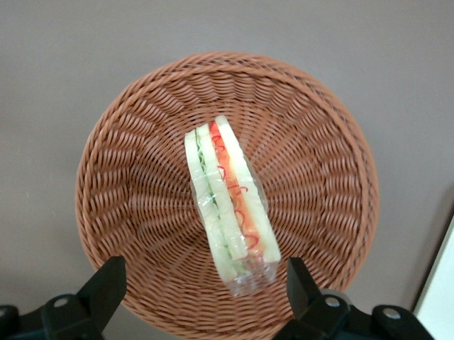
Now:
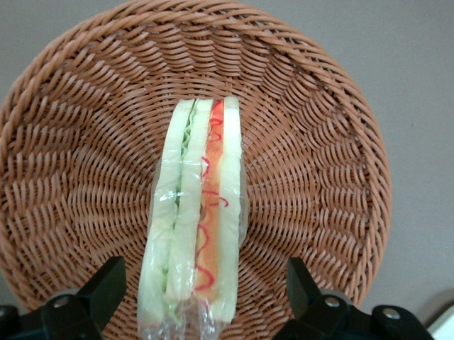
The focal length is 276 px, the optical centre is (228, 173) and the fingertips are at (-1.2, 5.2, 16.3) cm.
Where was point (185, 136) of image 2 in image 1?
[200, 157]
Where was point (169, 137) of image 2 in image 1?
[190, 163]
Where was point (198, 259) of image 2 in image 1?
[243, 231]
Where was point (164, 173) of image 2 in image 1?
[197, 187]
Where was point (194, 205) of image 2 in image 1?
[226, 199]
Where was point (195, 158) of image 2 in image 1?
[213, 169]
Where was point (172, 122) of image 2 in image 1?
[187, 151]
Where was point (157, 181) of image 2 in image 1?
[195, 194]
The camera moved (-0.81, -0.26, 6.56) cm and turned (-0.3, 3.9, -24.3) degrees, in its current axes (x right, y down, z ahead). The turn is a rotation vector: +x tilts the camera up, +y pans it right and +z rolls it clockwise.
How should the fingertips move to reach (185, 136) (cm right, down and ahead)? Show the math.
Same point in image 1: (200, 157)
Lens distortion: small
Without the rotation = (200, 157) rotated by (0.3, -3.9, 24.3) degrees = (191, 141)
Parallax in x = 191 − 185 = 6 px, too small to triangulate
Estimated depth ≈ 17.1 cm
Right of the camera = (x − centre x) × depth / focal length = (185 − 228) × 17.1 / 276 = -2.7 cm
Down from the camera = (y − centre y) × depth / focal length = (136 − 173) × 17.1 / 276 = -2.3 cm
Offset = (right, down, depth) − fingertips = (-2.7, -2.3, 17.1) − (-1.2, 5.2, 16.3) = (-1.5, -7.5, 0.8) cm
Between the fingers? no
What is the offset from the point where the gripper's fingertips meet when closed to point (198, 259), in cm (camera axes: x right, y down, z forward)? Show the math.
Same point in image 1: (243, 231)
Lens distortion: small
Without the rotation = (243, 231) rotated by (0.3, -3.9, 24.3) degrees = (200, 227)
Parallax in y = 227 − 259 = -32 px
Pixels from centre = 227 − 173 = 54 px
Depth = (focal length × move down − pixels from centre × move ahead) / parallax = (276 × (-0.26) − 54 × 6.56) / (-32) = (-71.76 − 354.24) / (-32) = -426 / (-32) = 13.3 cm
Right of the camera = (x − centre x) × depth / focal length = (198 − 228) × 13.3 / 276 = -1.4 cm
Down from the camera = (y − centre y) × depth / focal length = (259 − 173) × 13.3 / 276 = 4.1 cm
Offset = (right, down, depth) − fingertips = (-1.4, 4.1, 13.3) − (-1.2, 5.2, 16.3) = (-0.2, -1.1, -3.0) cm
Between the fingers? maybe
